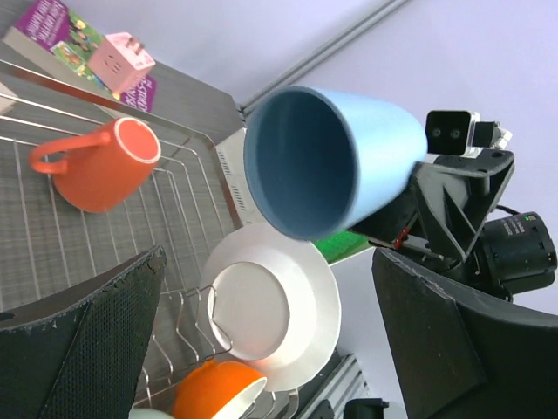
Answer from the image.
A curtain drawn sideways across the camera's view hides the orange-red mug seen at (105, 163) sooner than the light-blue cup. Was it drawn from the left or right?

left

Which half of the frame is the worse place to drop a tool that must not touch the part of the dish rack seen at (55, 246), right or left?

left

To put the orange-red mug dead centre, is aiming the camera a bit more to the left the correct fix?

yes

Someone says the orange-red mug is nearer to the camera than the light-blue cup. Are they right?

no

